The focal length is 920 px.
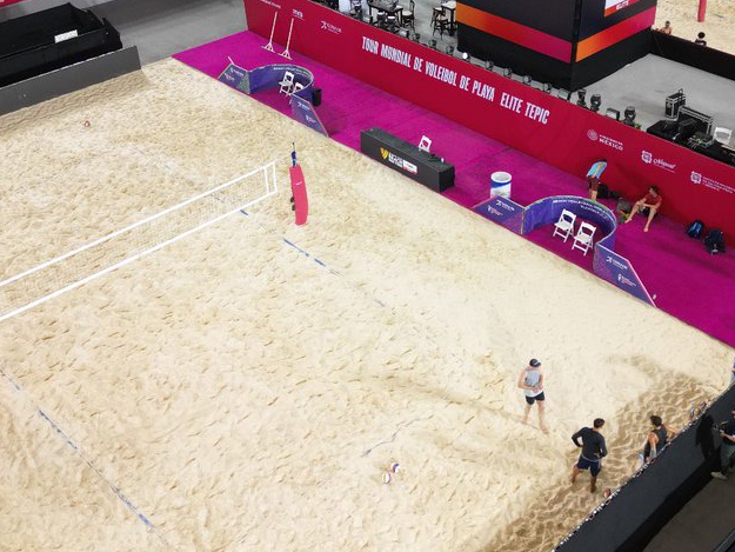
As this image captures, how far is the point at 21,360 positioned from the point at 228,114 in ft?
25.4

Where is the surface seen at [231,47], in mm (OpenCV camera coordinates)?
(-3342, -5605, 22431)

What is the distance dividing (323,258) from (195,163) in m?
4.18

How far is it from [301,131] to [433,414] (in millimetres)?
8437

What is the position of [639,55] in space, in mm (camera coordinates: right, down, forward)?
(5968, -4827, 19718)

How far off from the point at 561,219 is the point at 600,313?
2.25 m

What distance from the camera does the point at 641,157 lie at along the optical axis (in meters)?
15.7

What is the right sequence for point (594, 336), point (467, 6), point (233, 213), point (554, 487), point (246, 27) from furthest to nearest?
1. point (246, 27)
2. point (467, 6)
3. point (233, 213)
4. point (594, 336)
5. point (554, 487)

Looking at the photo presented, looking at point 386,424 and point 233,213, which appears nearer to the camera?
point 386,424

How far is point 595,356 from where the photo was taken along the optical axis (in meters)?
13.2

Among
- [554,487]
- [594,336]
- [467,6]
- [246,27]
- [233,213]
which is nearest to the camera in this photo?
[554,487]

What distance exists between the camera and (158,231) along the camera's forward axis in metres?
16.2

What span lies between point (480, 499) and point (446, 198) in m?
6.87

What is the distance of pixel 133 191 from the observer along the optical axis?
17267 millimetres

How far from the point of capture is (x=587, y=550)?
32.0 ft

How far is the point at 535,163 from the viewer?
17653mm

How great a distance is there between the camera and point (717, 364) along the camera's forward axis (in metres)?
13.0

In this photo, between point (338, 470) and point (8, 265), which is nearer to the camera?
point (338, 470)

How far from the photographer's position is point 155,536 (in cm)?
1117

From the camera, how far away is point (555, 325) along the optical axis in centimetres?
1381

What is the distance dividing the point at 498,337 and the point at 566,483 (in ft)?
9.23

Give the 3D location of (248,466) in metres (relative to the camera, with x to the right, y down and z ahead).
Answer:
(-1.48, 2.37, 11.92)

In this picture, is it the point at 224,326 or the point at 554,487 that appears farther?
the point at 224,326
